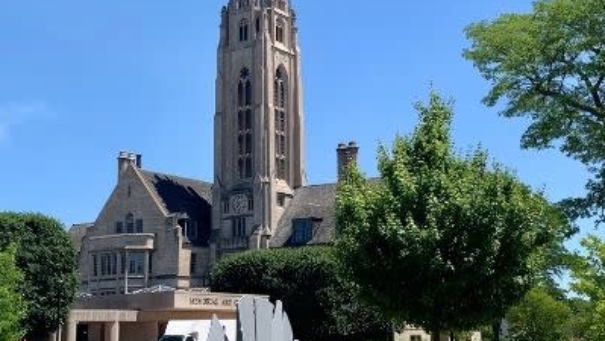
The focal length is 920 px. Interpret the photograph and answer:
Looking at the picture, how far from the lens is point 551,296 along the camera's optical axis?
59521 millimetres

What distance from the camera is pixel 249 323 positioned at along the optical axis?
16.2ft

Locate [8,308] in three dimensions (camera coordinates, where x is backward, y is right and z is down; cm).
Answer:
(-3064, -980, 460)

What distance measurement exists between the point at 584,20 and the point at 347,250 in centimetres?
1981

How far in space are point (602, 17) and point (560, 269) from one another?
35.3 feet

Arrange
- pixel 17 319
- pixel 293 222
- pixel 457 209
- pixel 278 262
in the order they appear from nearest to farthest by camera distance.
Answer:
pixel 457 209 → pixel 17 319 → pixel 278 262 → pixel 293 222

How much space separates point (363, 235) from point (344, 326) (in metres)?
34.4

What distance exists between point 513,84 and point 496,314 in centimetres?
1856

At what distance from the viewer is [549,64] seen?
38.5m

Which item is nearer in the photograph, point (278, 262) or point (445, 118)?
point (445, 118)

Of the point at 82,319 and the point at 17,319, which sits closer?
the point at 17,319

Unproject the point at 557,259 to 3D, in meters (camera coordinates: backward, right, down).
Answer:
(-35.47, 9.79, 3.44)

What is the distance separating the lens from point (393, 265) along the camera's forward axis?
21.5m

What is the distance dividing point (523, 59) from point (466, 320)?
18770 mm

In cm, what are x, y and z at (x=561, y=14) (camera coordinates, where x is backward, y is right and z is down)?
(-3721, 1049, -632)

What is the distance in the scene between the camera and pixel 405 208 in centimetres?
2153

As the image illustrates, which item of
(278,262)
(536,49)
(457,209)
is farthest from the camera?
(278,262)

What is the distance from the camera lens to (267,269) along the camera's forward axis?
59.5 meters

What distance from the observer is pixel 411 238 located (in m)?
20.9

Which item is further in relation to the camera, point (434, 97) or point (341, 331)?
point (341, 331)

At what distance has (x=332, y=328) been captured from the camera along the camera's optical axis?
55.3m

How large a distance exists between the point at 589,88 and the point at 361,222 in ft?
65.4

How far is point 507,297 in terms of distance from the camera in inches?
869
